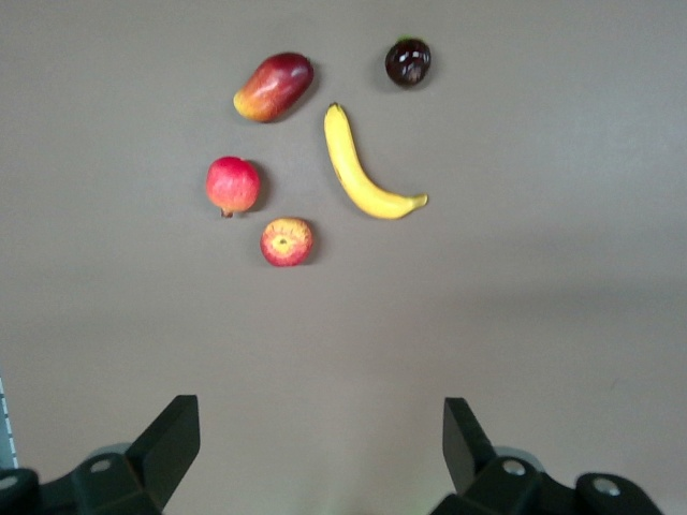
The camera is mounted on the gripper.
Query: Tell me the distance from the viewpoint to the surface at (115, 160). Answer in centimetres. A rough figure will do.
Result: Maybe 66 centimetres.
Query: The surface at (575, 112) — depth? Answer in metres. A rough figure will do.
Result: I'd estimate 0.57 metres.
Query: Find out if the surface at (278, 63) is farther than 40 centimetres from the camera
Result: Yes
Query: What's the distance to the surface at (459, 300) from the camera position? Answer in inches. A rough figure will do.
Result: The surface at (459, 300) sits about 25 inches away.
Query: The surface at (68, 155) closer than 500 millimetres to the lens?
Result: No
